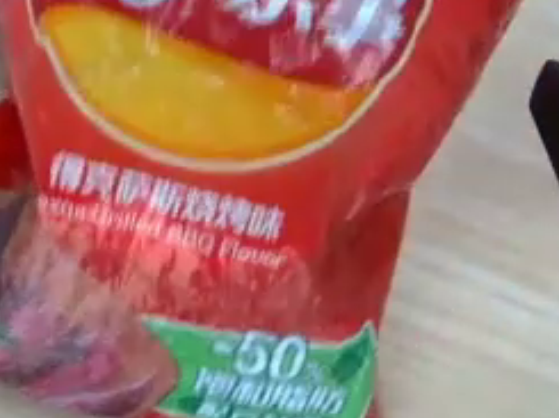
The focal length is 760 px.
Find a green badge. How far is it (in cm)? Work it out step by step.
Location: (279, 387)
Endpoints: (179, 379), (373, 385)
Span in the image = √((373 - 179)² + (385 - 379)²) = 194 px
Real span ≈ 4.5 cm
Depth = focal length · real span / span in the image = 760 · 4.5 / 194 = 17.6 cm
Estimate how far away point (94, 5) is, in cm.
14.7
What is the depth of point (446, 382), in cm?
23.3
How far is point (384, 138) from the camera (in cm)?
15.1
